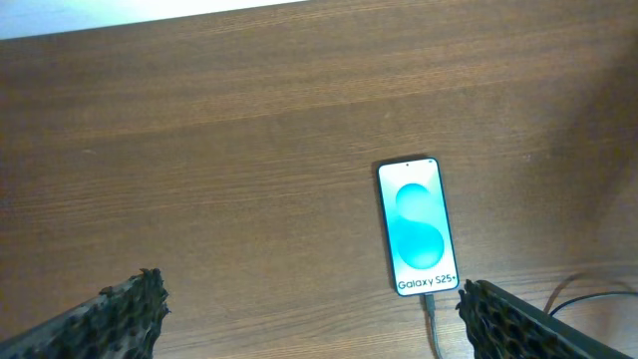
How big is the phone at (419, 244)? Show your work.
Physical size ≈ 15.8 cm
Endpoints: (406, 161), (428, 292)
Apparent size = √((428 - 406)² + (292 - 161)²) = 133 px
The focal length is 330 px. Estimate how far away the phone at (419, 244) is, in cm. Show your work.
Distance from the camera = focal length × physical size / apparent size = 330 × 15.8 / 133 = 39.2 cm
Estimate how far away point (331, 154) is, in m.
0.41
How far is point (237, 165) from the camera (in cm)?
40.8
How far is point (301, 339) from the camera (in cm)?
38.2
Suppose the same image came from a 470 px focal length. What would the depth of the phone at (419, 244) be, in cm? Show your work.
Distance from the camera = focal length × physical size / apparent size = 470 × 15.8 / 133 = 55.8 cm
